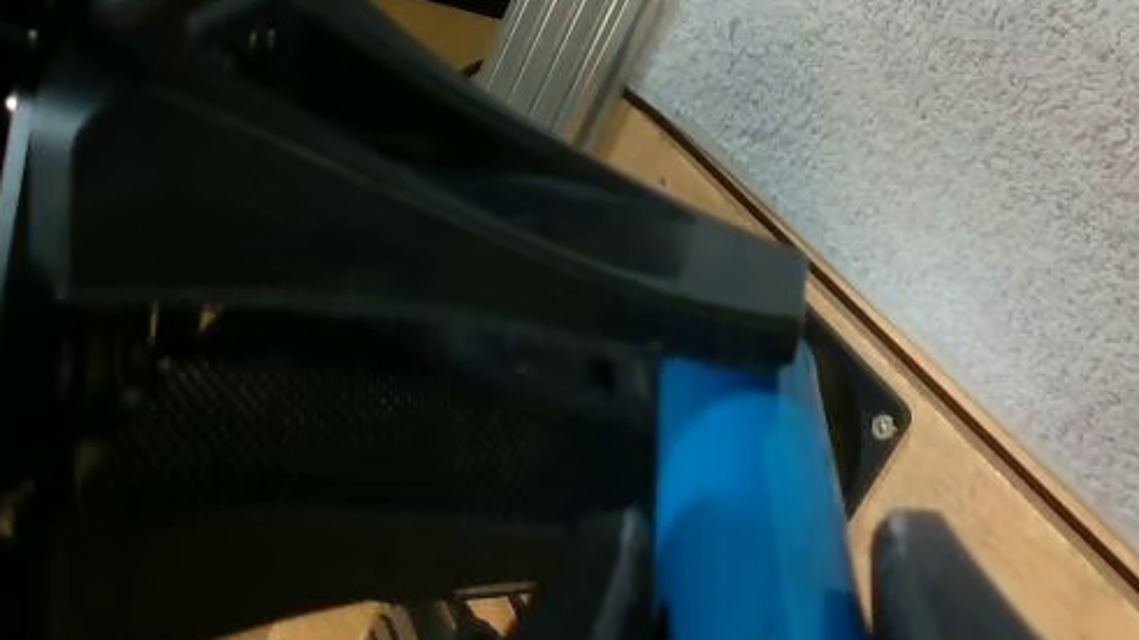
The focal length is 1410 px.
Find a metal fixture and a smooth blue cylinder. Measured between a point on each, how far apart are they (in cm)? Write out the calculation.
Metal fixture: pixel (585, 3), depth ≈ 60.0 cm
Smooth blue cylinder: pixel (755, 583), depth ≈ 11.0 cm
Gap across the image ≈ 12.8 cm
Depth gap = 60.0 - 11.0 = 49.0 cm
Total distance = √(gap across the image² + depth gap²) = √(12.8² + 49.0²) = 50.6 cm
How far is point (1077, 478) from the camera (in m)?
0.41
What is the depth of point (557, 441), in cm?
16.9
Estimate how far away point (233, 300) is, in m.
0.14
